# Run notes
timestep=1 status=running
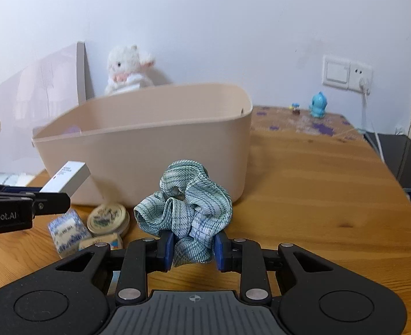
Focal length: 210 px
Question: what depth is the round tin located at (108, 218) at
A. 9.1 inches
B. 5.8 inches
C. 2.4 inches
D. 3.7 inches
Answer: A.

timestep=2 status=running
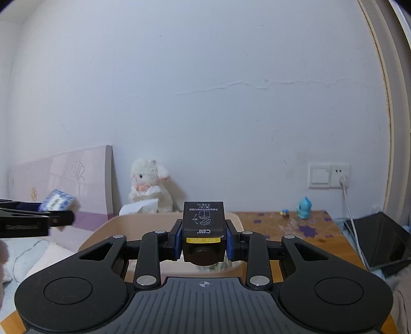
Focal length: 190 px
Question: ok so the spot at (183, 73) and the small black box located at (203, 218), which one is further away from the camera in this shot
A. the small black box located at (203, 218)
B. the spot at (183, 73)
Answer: B.

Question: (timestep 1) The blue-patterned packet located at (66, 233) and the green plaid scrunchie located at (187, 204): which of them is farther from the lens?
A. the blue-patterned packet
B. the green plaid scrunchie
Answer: A.

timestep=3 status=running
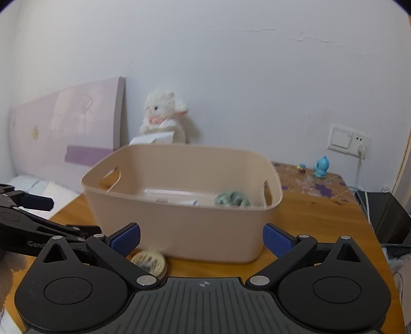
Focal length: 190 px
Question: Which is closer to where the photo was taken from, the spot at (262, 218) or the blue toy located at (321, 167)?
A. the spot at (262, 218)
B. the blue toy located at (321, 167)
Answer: A.

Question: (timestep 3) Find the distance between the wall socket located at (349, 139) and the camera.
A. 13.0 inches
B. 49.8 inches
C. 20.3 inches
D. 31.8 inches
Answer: C.

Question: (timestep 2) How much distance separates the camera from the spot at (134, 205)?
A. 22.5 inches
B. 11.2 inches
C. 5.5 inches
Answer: A.

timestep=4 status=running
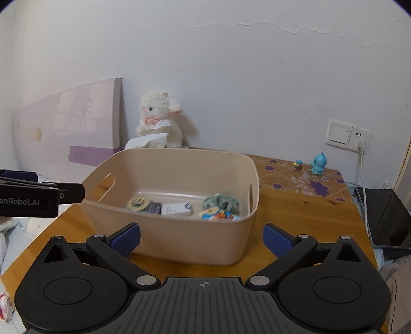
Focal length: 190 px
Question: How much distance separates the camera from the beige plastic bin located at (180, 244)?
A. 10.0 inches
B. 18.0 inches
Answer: A.

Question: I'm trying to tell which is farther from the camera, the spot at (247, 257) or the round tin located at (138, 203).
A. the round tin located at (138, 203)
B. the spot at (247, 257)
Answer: A.

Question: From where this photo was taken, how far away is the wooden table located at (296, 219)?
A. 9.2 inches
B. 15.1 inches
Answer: B.

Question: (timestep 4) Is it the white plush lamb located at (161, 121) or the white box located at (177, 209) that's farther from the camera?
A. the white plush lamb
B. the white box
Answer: A.

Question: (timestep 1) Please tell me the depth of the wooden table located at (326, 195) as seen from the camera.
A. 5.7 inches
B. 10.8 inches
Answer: B.

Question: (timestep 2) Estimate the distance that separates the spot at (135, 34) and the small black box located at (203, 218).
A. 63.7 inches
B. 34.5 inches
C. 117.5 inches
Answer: B.

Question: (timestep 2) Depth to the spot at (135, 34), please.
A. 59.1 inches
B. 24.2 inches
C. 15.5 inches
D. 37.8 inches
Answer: B.

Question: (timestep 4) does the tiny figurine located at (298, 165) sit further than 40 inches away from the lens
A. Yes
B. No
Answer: B.

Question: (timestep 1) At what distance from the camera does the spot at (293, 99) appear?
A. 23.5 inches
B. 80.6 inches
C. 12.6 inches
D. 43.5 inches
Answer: A.

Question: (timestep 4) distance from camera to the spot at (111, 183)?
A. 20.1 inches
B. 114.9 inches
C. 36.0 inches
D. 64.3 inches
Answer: A.

